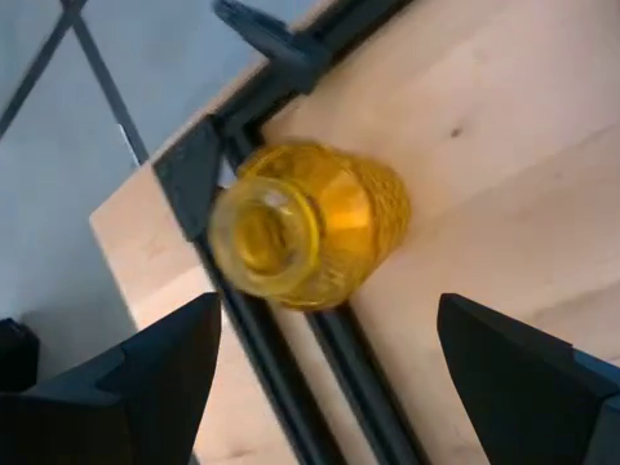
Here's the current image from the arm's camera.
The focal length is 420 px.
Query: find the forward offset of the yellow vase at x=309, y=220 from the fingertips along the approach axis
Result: Still 46 millimeters.
